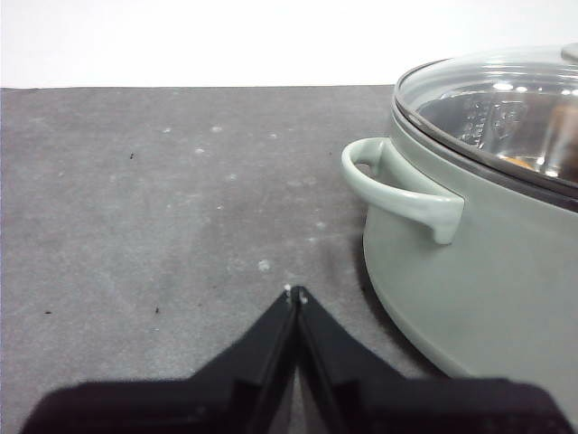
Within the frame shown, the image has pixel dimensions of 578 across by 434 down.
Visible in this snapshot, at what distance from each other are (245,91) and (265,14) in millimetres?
124

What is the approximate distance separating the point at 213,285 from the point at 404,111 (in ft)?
0.586

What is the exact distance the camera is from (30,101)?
626 mm

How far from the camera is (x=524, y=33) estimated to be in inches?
28.33

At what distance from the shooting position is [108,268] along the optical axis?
1.029 ft

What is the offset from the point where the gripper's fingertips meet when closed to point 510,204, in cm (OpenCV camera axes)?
(8.4, -3.2, 2.8)

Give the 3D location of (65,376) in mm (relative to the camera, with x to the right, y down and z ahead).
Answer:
(-132, 91, 237)

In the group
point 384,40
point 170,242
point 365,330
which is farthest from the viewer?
point 384,40

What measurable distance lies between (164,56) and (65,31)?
0.151m

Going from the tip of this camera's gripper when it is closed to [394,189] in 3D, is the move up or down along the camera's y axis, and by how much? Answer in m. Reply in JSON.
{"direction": "up", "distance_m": 0.039}

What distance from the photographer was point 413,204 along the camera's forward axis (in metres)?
0.175

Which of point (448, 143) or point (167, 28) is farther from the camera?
point (167, 28)

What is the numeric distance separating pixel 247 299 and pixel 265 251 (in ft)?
0.182

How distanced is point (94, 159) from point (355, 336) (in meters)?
0.363

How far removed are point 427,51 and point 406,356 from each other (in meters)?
0.622

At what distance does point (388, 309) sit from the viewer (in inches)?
9.86

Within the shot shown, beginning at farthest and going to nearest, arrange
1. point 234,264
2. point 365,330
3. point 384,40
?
point 384,40
point 234,264
point 365,330

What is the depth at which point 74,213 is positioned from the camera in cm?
37.5

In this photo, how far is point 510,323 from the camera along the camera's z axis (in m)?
0.176

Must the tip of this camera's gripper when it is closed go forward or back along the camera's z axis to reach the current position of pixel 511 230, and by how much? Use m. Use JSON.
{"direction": "forward", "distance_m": 0.031}

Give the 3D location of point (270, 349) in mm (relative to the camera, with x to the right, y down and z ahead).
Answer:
(-6, 29, 90)

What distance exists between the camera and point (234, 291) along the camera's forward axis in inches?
11.66

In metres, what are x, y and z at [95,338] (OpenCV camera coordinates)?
(-0.126, 0.076, 0.259)

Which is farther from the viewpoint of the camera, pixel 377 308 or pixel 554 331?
pixel 377 308

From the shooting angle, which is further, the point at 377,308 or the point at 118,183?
the point at 118,183

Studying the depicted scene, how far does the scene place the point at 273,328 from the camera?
3.93 inches

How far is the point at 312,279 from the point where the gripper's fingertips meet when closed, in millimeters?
177
